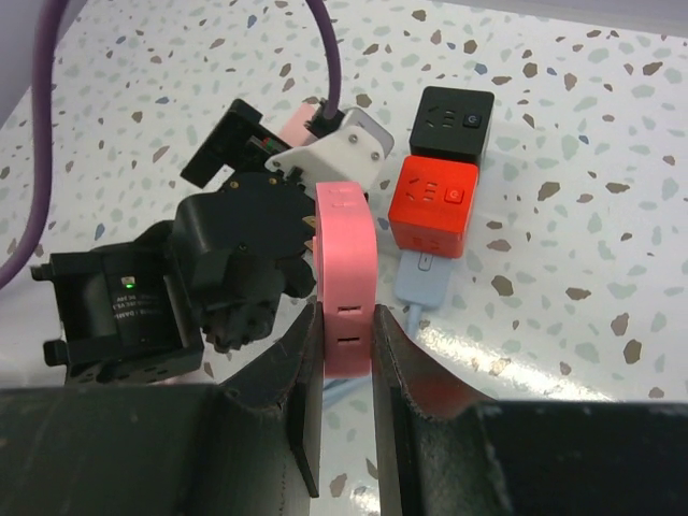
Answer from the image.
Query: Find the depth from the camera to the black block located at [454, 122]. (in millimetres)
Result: 340 mm
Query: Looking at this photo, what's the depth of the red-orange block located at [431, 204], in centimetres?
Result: 32.2 cm
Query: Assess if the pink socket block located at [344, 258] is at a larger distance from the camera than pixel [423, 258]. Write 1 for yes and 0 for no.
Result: 0
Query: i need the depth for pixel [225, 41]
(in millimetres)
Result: 544 mm
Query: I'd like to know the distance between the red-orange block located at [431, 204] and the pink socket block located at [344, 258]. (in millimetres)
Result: 212 mm
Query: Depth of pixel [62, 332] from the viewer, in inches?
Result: 8.4 in
